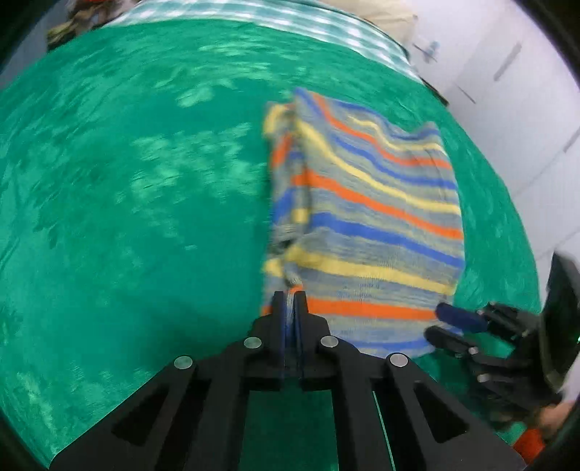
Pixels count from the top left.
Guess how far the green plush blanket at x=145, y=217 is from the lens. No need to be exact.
Roughly 11cm.

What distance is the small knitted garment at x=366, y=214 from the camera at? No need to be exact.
Roughly 14cm.

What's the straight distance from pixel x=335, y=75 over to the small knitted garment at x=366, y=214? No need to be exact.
Roughly 34cm.

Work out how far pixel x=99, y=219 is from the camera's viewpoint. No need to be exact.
Roughly 10cm.

